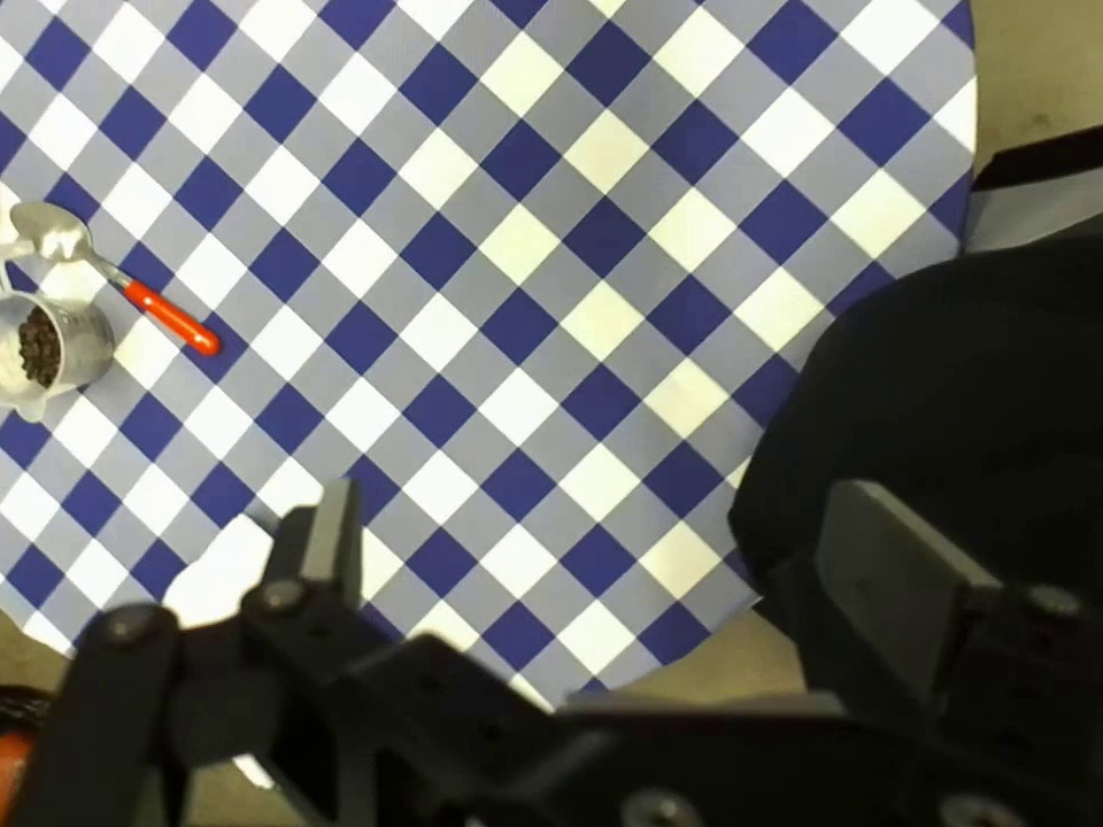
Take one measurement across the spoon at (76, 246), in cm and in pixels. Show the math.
True size ≈ 15.5 cm
Edges: (12, 207), (191, 316)
Size in pixels = √((191 − 12)² + (316 − 207)²) = 210 px
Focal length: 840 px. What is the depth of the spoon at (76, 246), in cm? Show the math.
Distance = focal length × true size / size in pixels = 840 × 15.5 / 210 = 62.0 cm
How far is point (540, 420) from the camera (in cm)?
61.7
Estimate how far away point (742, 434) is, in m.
0.59
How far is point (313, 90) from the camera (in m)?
0.61
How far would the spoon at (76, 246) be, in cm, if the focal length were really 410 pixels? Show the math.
Distance = focal length × true size / size in pixels = 410 × 15.5 / 210 = 30.3 cm
